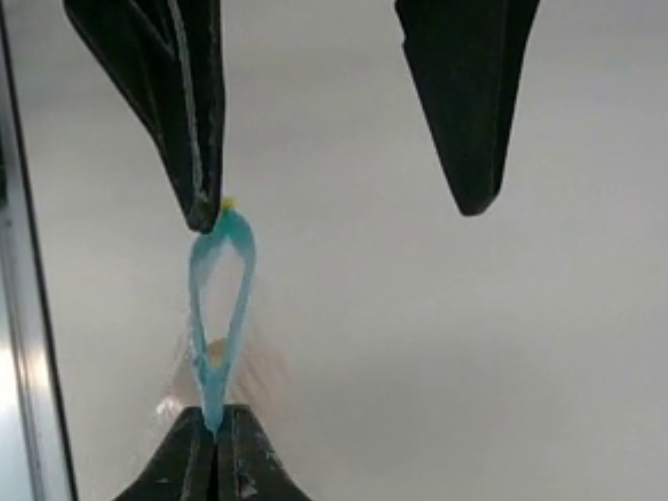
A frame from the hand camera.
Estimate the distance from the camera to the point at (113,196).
22.1 inches.
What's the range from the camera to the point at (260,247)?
22.1 inches.
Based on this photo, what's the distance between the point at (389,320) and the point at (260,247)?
3.6 inches.
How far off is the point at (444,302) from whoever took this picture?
22.2 inches.
